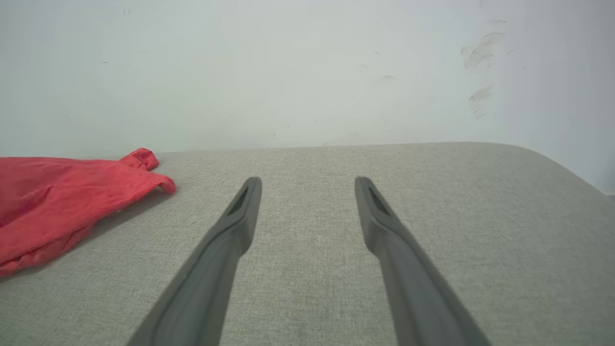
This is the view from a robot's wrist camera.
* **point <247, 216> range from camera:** 8.5 cm
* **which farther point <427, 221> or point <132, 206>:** point <132, 206>
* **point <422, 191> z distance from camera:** 26.9 cm
